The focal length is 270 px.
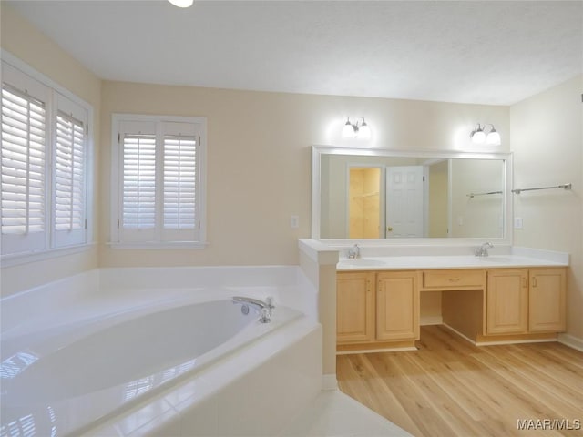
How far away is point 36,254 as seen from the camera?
174 centimetres

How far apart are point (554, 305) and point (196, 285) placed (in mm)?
3259

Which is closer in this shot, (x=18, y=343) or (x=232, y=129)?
(x=18, y=343)

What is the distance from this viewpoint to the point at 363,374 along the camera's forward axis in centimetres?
199

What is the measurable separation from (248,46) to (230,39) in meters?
0.13

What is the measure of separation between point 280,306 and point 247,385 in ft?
2.44

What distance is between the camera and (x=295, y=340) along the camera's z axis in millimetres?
1467

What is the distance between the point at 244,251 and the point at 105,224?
1.26 metres

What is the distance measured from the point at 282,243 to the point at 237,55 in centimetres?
162

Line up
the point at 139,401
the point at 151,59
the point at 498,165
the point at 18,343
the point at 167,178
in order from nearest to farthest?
the point at 139,401
the point at 18,343
the point at 151,59
the point at 167,178
the point at 498,165

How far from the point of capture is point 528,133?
2766mm

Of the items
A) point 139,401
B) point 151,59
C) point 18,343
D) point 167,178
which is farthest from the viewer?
point 167,178

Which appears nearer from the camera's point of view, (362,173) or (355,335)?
(355,335)

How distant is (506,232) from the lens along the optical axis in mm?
2924

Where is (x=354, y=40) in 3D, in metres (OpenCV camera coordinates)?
(0.43, -1.22, 1.85)

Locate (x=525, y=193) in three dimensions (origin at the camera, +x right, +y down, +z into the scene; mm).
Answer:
(2441, -262, 2826)

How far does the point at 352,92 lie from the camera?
2631 mm

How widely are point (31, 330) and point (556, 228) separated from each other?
13.4 ft

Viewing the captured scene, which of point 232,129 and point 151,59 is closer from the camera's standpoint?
point 151,59

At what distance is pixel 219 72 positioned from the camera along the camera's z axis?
227 cm

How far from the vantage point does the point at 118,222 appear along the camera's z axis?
2.44 meters

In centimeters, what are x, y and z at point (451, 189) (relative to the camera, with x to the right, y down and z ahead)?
(171, -31, 289)

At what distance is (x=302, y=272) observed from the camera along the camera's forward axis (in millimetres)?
2395
